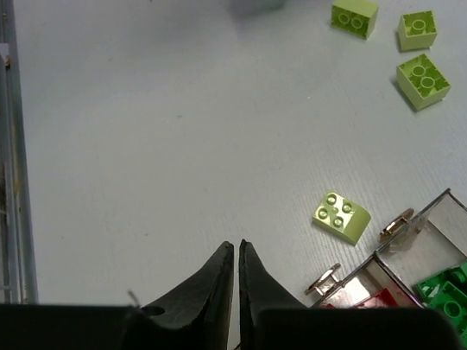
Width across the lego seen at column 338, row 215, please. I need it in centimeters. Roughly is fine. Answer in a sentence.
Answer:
Side to side, the width of the lego seen at column 338, row 215 is about 5 centimeters.
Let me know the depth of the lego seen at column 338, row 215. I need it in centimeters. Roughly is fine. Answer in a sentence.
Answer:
From the lens, the lego seen at column 338, row 215 is about 31 centimeters away.
